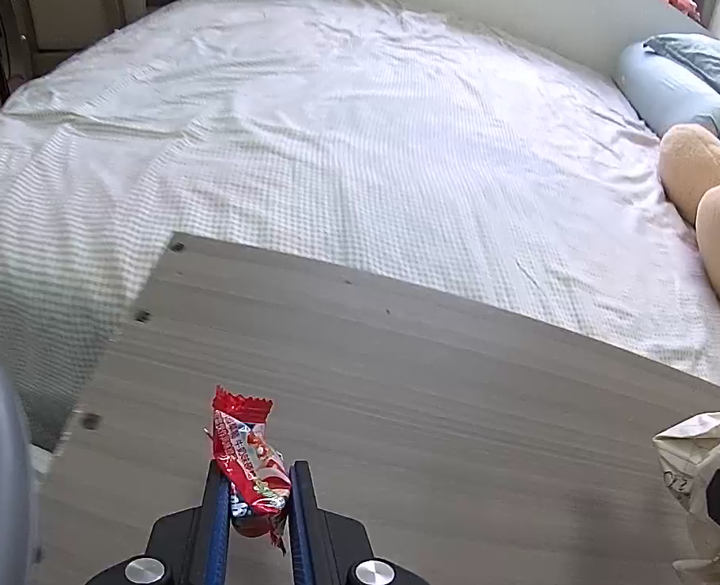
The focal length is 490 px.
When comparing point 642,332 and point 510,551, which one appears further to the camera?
point 642,332

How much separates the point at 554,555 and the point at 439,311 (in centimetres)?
12.7

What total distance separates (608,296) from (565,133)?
1.465 ft

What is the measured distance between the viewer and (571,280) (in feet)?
1.507

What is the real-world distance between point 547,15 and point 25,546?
1.788 m

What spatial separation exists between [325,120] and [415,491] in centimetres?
49.7

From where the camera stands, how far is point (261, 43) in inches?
30.25

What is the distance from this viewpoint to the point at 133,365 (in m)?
0.182

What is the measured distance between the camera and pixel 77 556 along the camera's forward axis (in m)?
0.124

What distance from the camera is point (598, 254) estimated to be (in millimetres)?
518

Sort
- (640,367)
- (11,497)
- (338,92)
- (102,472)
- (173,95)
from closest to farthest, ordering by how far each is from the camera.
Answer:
(11,497) → (102,472) → (640,367) → (173,95) → (338,92)

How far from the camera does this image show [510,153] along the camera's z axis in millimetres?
635

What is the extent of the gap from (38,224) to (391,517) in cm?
37.5

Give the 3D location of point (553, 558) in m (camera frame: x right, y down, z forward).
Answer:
(0.084, 0.101, 0.164)

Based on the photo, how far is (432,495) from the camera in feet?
0.568

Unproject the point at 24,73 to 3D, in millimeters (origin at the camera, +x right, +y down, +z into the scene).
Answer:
(-878, -667, 1023)

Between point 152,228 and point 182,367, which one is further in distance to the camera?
point 152,228

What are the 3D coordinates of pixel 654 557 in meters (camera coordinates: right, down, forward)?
(0.147, 0.112, 0.173)

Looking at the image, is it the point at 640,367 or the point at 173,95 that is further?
the point at 173,95

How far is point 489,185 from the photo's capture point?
543mm

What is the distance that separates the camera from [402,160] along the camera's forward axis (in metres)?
0.537

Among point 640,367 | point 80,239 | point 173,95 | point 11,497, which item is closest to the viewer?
point 11,497

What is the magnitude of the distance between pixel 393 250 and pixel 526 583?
0.999 ft
